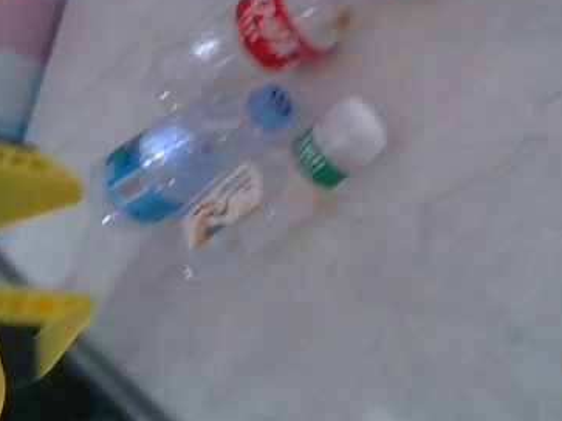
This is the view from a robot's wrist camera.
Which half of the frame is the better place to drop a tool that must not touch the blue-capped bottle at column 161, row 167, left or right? right
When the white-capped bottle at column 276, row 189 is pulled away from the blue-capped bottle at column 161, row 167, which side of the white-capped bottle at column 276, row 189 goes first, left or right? right
